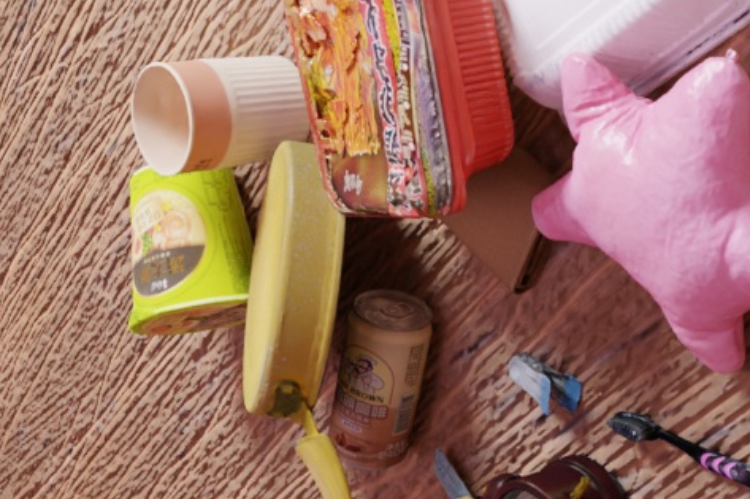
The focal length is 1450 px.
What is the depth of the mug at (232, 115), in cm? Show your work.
Edge pixels: (132, 124), (306, 102)
True span ≈ 13.1 cm
Apparent span = √((306 - 132)² + (124 - 102)²) = 175 px
Depth = focal length × true span / apparent span = 1450 × 13.1 / 175 = 108.5 cm
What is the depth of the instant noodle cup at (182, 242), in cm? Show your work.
Edge pixels: (191, 171), (190, 332)
True span ≈ 12.6 cm
Apparent span = √((191 - 190)² + (332 - 171)²) = 161 px
Depth = focal length × true span / apparent span = 1450 × 12.6 / 161 = 113.5 cm
